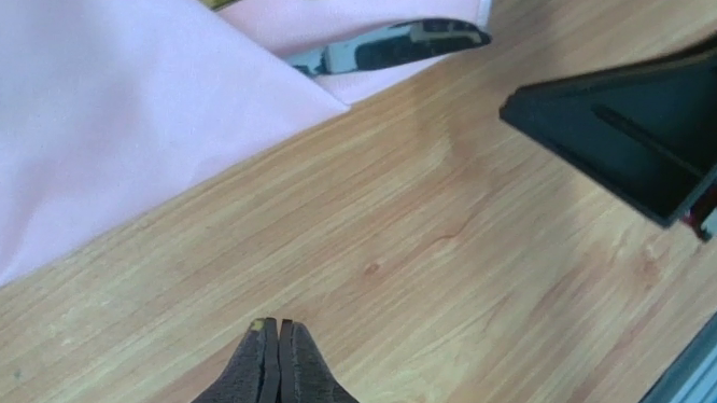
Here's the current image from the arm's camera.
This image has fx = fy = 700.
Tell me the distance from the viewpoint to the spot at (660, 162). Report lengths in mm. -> 291 mm.
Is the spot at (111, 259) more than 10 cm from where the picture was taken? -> Yes.
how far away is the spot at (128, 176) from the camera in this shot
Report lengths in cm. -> 20.7 cm.
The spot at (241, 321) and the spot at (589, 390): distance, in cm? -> 32.2 cm.
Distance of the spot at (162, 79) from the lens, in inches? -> 8.4 in.
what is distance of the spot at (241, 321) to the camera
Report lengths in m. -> 0.280 m.
